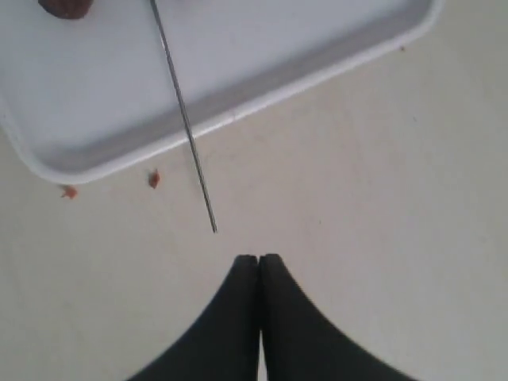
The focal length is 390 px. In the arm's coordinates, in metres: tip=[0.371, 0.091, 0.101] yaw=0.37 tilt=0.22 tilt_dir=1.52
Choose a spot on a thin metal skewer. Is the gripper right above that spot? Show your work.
Thin metal skewer: pixel (159, 24)
Spot straight below the gripper: (234, 199)
Gap right in the picture ≈ -0.043 m
Gap up in the picture ≈ 0.100 m
Picture right, in the arm's axes = (cos(yaw), sin(yaw)) = (cos(0.37), sin(0.37)) = (0.932, 0.362)
Picture up, in the arm's axes = (-sin(yaw), cos(yaw)) = (-0.362, 0.932)
Move = gap right · picture right + gap up · picture up = -0.043 · (0.932, 0.362) + 0.100 · (-0.362, 0.932) = (-0.076, 0.078) m
Goal = tip + move = (0.371, 0.091) + (-0.076, 0.078) = (0.295, 0.169) m
Length of the move = √((-0.076)² + 0.078²) = 0.109 m
Lined up (within 0.02 m)? 0.109 ≥ 0.02, so no
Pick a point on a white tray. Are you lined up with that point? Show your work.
White tray: pixel (89, 109)
Spot straight below the gripper: (234, 199)
Gap right in the picture ≈ -0.083 m
Gap up in the picture ≈ 0.051 m
Picture right, in the arm's axes = (cos(yaw), sin(yaw)) = (cos(0.37), sin(0.37)) = (0.932, 0.362)
Picture up, in the arm's axes = (-sin(yaw), cos(yaw)) = (-0.362, 0.932)
Move = gap right · picture right + gap up · picture up = -0.083 · (0.932, 0.362) + 0.051 · (-0.362, 0.932) = (-0.096, 0.017) m
Goal = tip + move = (0.371, 0.091) + (-0.096, 0.017) = (0.275, 0.108) m
Length of the move = √((-0.096)² + 0.017²) = 0.097 m
Lined up (within 0.02 m)? 0.097 ≥ 0.02, so no
